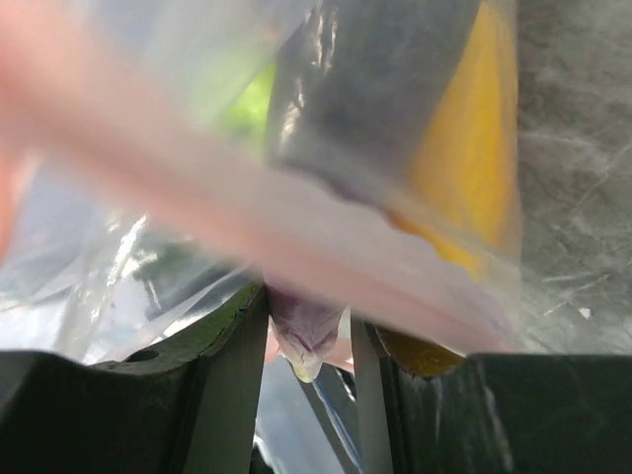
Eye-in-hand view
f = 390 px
depth check: the point at (x=544, y=282) vs the point at (x=259, y=430), which is farther
Answer: The point at (x=259, y=430)
How far does the point at (x=544, y=282) sit from the point at (x=586, y=99) (inches)?
Answer: 3.5 in
is the point at (x=179, y=353) more distant from the lens than the point at (x=613, y=219)
True or false?
Answer: False
